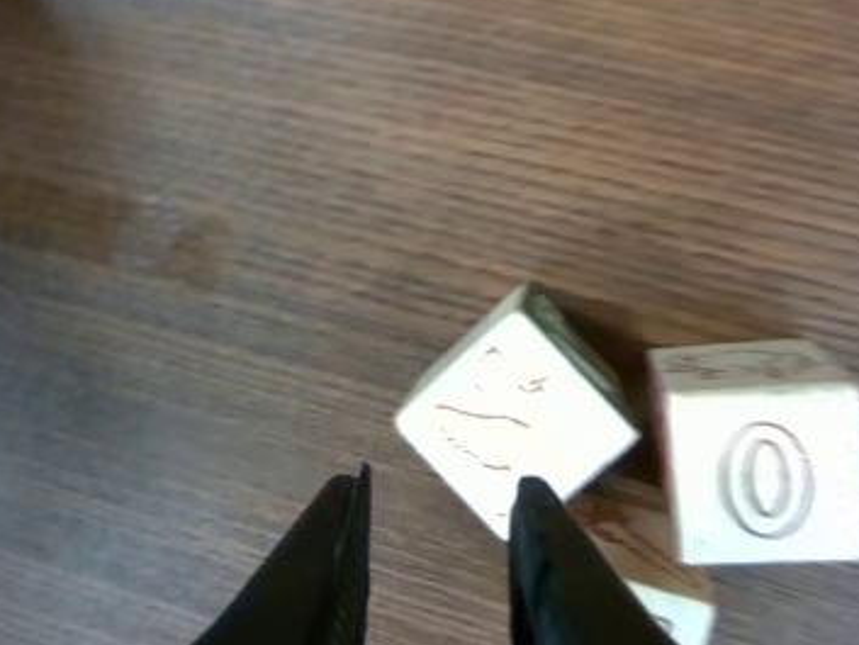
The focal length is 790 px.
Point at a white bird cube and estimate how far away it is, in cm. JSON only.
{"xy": [765, 407], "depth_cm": 12.4}
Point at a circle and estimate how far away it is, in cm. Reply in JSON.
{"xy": [765, 461], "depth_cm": 12.5}
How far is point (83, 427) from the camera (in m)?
0.178
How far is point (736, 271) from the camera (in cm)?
15.2
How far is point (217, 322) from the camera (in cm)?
17.0
